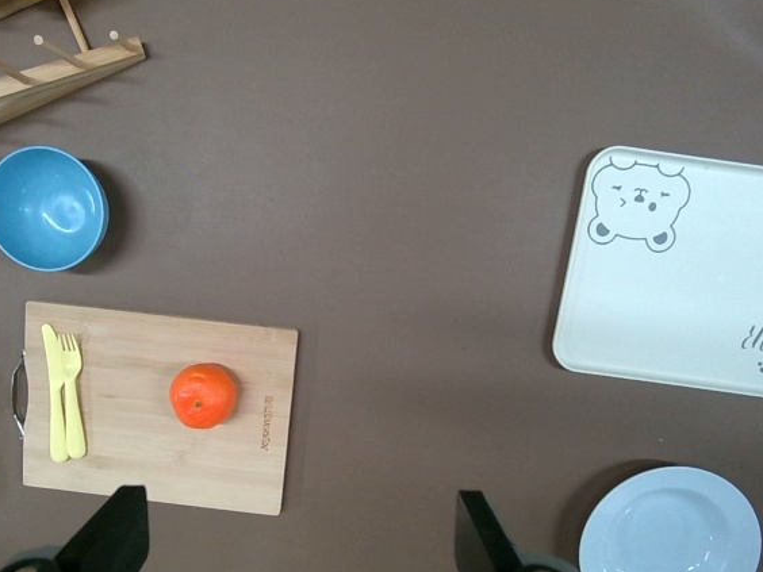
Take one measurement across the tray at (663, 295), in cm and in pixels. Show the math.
True size ≈ 26.9 cm
Edges: (656, 382), (687, 156)
Size in the image = √((687 − 656)² + (382 − 156)²) = 228 px
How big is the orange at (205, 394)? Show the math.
True size ≈ 7.3 cm
Edges: (174, 407), (235, 382)
Size in the image = √((235 − 174)² + (407 − 382)²) = 66 px
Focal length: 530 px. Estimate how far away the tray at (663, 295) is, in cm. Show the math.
Depth = focal length × true size / size in the image = 530 × 26.9 / 228 = 62.5 cm
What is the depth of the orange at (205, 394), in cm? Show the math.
Depth = focal length × true size / size in the image = 530 × 7.3 / 66 = 58.6 cm
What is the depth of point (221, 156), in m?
0.612
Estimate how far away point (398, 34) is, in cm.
58.8
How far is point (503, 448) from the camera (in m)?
0.657
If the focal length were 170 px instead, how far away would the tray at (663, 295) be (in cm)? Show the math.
Depth = focal length × true size / size in the image = 170 × 26.9 / 228 = 20.1 cm
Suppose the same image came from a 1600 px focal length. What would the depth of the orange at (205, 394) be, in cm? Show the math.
Depth = focal length × true size / size in the image = 1600 × 7.3 / 66 = 177.0 cm
